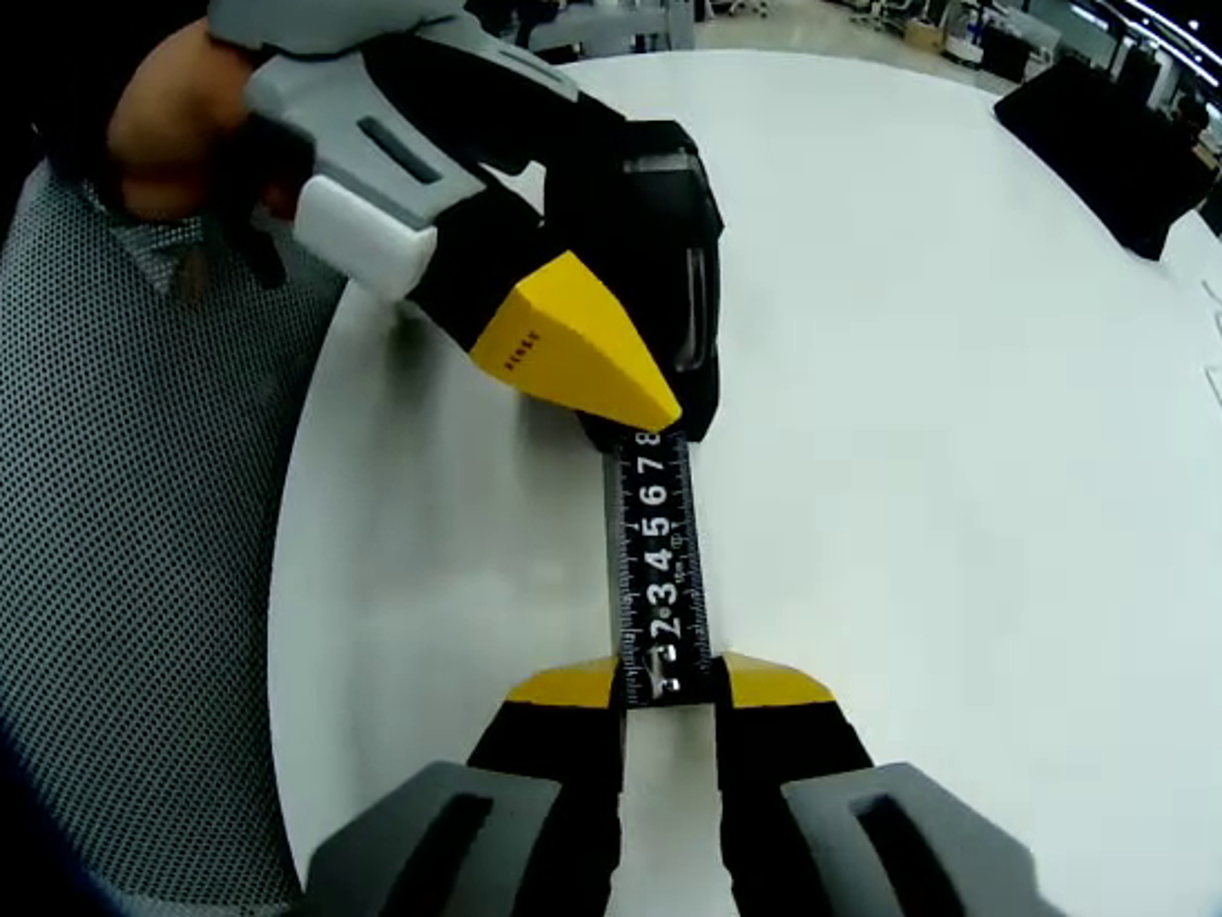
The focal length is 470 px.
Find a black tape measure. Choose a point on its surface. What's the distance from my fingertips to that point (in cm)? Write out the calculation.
Where the fingertips would meet: at (671, 653), depth ~ 12.5 cm
Black tape measure: at (665, 648), depth ~ 11.5 cm
Forward = object depth - fingertip depth = 11.5 - 12.5 = -1.0 cm
Right of the fingertips ~ -0.2 cm
Down from the fingertips ~ -0.6 cm
Distance = sqrt(forward**2 + right**2 + down**2) = sqrt((-1.0)**2 + (-0.2)**2 + (-0.6)**2) = 1.2 cm
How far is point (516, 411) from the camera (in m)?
0.167
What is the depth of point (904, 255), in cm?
20.1
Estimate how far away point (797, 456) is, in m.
0.154
